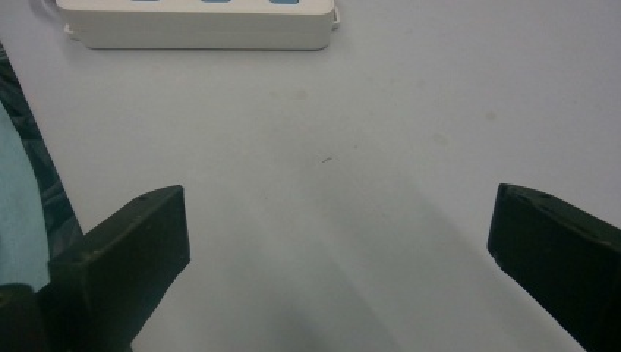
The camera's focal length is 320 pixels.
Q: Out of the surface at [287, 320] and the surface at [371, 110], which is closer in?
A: The surface at [287, 320].
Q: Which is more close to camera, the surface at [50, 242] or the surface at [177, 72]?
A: The surface at [50, 242].
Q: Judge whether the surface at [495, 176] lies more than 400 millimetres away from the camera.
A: No.
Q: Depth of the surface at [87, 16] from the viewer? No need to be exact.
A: Around 181 millimetres.
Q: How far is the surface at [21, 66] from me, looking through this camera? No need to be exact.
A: Around 191 millimetres.
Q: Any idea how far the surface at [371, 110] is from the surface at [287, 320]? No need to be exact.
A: Around 125 millimetres.
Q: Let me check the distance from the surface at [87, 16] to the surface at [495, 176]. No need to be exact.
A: Around 247 millimetres.
